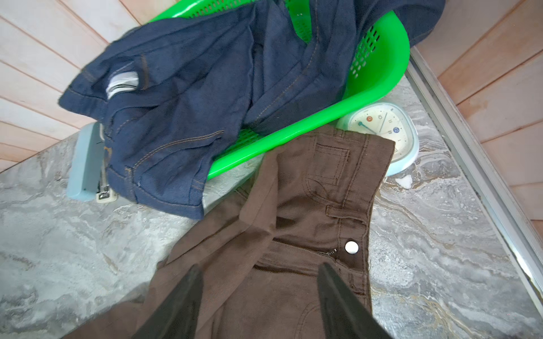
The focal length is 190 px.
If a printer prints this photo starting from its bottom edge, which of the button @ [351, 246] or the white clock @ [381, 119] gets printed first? the button
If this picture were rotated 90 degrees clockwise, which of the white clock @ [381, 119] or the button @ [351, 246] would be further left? the button
